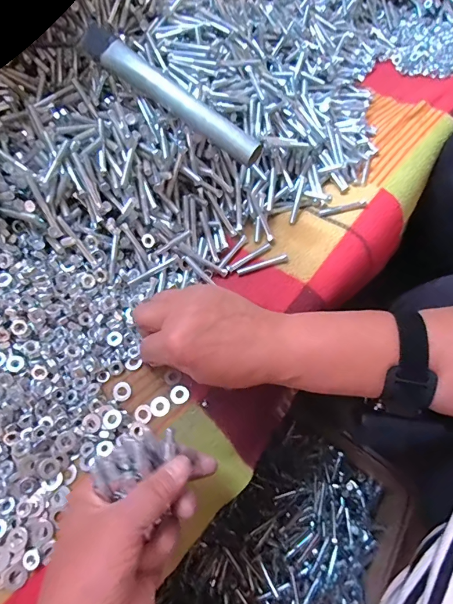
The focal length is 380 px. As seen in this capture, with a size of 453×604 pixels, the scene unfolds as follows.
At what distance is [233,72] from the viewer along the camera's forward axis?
17.88 inches

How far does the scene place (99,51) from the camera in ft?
1.244

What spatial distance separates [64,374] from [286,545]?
0.407 meters

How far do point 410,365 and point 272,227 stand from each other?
0.219 m

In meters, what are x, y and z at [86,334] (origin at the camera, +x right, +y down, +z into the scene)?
(-0.133, 0.031, 0.357)

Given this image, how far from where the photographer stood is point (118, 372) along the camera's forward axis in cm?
35.4

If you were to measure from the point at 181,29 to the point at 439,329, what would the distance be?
427mm

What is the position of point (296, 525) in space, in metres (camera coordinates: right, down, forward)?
(0.101, 0.323, 0.544)

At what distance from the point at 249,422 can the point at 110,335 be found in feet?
0.522

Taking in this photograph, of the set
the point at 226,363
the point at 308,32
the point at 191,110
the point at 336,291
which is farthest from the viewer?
the point at 308,32

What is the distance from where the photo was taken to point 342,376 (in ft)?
0.974

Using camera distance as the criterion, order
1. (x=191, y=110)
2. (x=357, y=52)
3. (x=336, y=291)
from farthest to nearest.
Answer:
(x=357, y=52) > (x=336, y=291) > (x=191, y=110)

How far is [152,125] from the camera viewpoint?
0.384 metres

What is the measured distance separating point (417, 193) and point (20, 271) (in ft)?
1.580

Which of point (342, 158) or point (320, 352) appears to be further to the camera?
point (342, 158)

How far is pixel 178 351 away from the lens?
0.934ft

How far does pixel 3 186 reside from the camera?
33.8 cm

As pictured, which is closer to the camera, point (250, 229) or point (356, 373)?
point (356, 373)

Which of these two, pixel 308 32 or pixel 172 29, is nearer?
pixel 172 29

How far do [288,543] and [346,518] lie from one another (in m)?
0.103

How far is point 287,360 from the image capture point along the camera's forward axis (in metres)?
0.298

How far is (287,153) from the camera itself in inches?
17.80

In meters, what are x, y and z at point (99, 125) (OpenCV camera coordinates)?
(-0.125, -0.175, 0.373)
